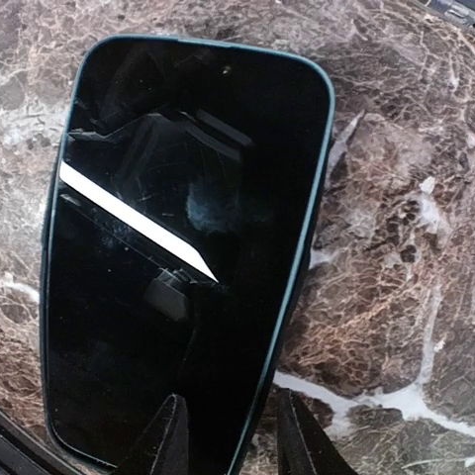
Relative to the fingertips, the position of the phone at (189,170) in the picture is higher.
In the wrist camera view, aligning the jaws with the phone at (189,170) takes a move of 1.1 centimetres to the left and 6.6 centimetres up.
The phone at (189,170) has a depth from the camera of 8.4 centimetres.
